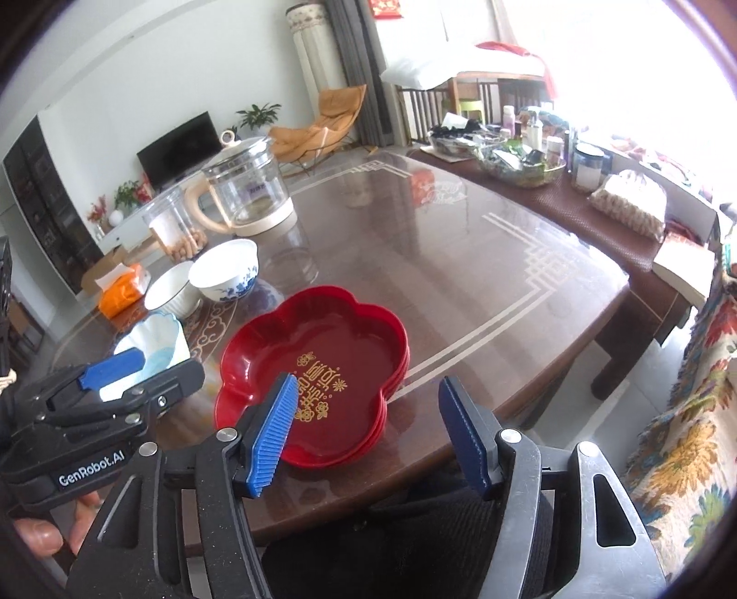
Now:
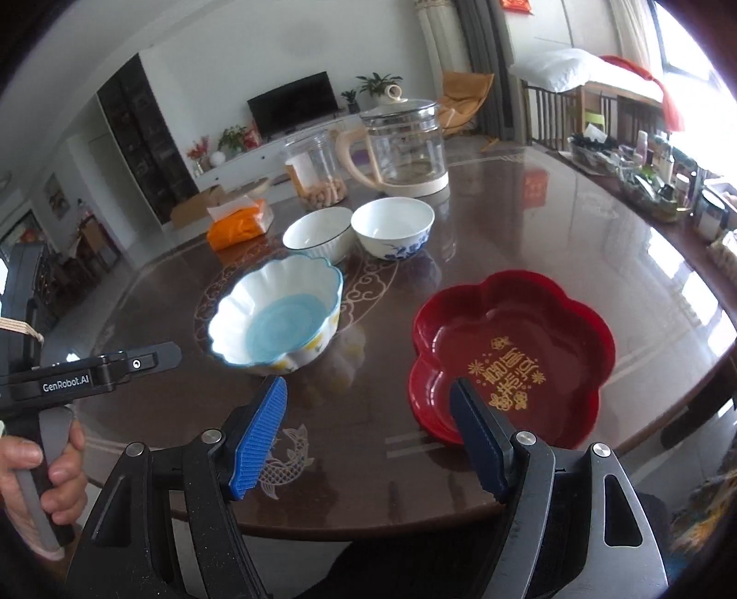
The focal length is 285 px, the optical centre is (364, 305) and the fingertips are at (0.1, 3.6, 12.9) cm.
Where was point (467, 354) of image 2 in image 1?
[276, 377]
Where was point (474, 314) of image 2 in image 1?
[282, 338]
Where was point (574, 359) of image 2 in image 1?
[377, 359]
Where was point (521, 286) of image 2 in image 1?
[317, 302]
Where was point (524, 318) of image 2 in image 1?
[328, 330]
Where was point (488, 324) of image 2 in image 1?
[296, 343]
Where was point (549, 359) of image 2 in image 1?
[351, 364]
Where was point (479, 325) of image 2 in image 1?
[289, 347]
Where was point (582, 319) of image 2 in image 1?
[375, 319]
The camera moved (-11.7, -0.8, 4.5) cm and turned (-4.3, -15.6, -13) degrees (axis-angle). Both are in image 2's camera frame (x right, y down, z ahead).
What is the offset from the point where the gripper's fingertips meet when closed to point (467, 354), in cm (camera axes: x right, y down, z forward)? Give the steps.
Match in image 1: (276, 377)
Lens distortion: too large to triangulate
Depth by eye ≈ 24.3 cm
Right of the camera ≈ 9.3 cm
Down from the camera ≈ 4.4 cm
Offset = (right, down, depth) - fingertips = (9.3, 4.4, 24.3) - (0.1, 3.6, 12.9) = (9.2, 0.8, 11.4) cm
Would closing now pinch that exact spot? no
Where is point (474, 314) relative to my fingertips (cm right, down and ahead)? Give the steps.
Match in image 1: (282, 338)
Lens distortion: too large to triangulate
Depth by eye ≈ 26.3 cm
Right of the camera ≈ 10.7 cm
Down from the camera ≈ 0.9 cm
Offset = (right, down, depth) - fingertips = (10.7, 0.9, 26.3) - (0.1, 3.6, 12.9) = (10.6, -2.7, 13.4) cm
Would closing now pinch that exact spot? no
